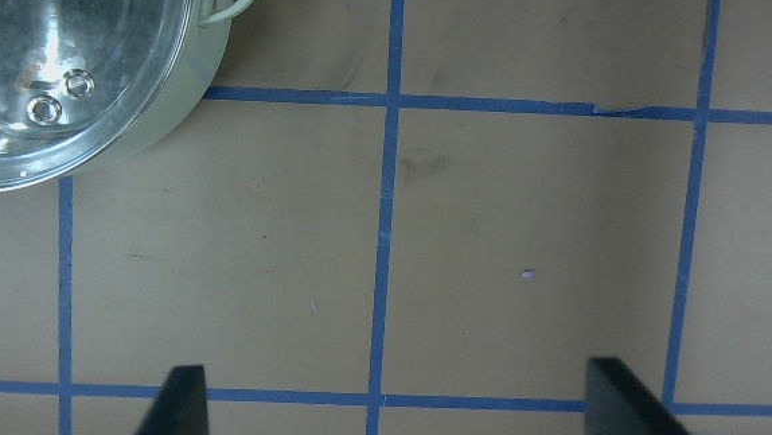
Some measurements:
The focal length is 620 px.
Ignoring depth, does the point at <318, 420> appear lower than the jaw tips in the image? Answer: yes
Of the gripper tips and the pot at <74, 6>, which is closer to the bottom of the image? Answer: the gripper tips
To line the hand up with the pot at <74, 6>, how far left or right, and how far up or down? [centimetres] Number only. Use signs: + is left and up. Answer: (16.7, 11.9)
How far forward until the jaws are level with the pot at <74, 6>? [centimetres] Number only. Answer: 20.6
